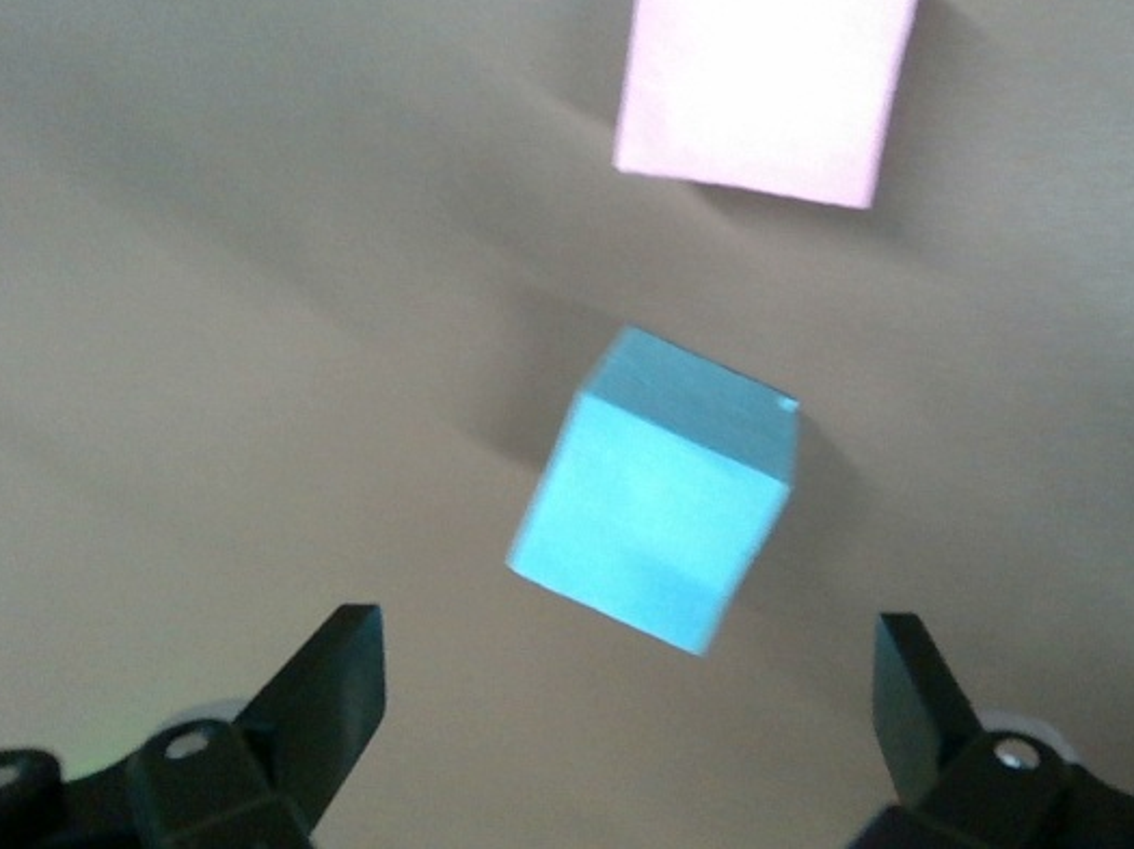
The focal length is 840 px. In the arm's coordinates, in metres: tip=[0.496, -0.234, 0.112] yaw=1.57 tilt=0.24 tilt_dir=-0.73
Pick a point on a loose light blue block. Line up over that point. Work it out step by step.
Loose light blue block: pixel (657, 515)
Spot straight below the gripper: (679, 516)
Gap right in the image ≈ -0.005 m
Gap up in the image ≈ 0.000 m
Image right, in the arm's axes = (cos(yaw), sin(yaw)) = (cos(1.57), sin(1.57)) = (0.001, 1.000)
Image up, in the arm's axes = (-sin(yaw), cos(yaw)) = (-1.000, 0.001)
Move = gap right × image right + gap up × image up = -0.005 × (0.001, 1.000) + 0.000 × (-1.000, 0.001) = (0.000, -0.005) m
Goal = tip + move = (0.496, -0.234) + (0.000, -0.005) = (0.496, -0.239) m
Distance to move = √(0.000² + (-0.005)²) = 0.005 m
Lined up before moving (within 0.02 m)? 0.005 < 0.02, so yes
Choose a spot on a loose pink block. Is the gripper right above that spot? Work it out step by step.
Loose pink block: pixel (776, 37)
Spot straight below the gripper: (679, 516)
Gap right in the image ≈ 0.026 m
Gap up in the image ≈ 0.118 m
Image right, in the arm's axes = (cos(yaw), sin(yaw)) = (cos(1.57), sin(1.57)) = (0.001, 1.000)
Image up, in the arm's axes = (-sin(yaw), cos(yaw)) = (-1.000, 0.001)
Move = gap right × image right + gap up × image up = 0.026 × (0.001, 1.000) + 0.118 × (-1.000, 0.001) = (-0.118, 0.026) m
Goal = tip + move = (0.496, -0.234) + (-0.118, 0.026) = (0.378, -0.208) m
Distance to move = √((-0.118)² + 0.026²) = 0.121 m
Lined up (within 0.02 m)? 0.121 ≥ 0.02, so no
